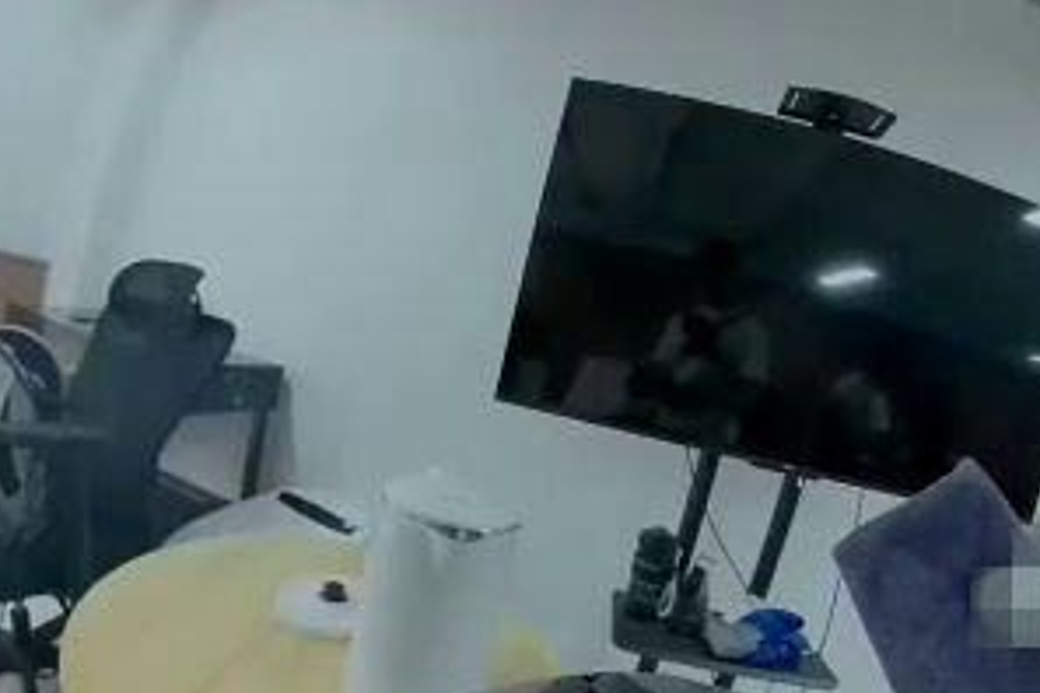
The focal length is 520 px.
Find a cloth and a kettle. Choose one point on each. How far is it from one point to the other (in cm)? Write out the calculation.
Cloth: at (964, 635), depth ≈ 14.5 cm
Kettle: at (428, 593), depth ≈ 42.9 cm
Difference across the image ≈ 26.9 cm
Depth difference = 42.9 - 14.5 = 28.4 cm
Total distance = √(difference across the image² + depth difference²) = √(26.9² + 28.4²) = 39.1 cm
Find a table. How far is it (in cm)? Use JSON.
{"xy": [183, 677], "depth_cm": 41.0}
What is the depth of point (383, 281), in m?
1.56
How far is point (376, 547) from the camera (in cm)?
44.7
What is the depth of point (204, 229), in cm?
167.7
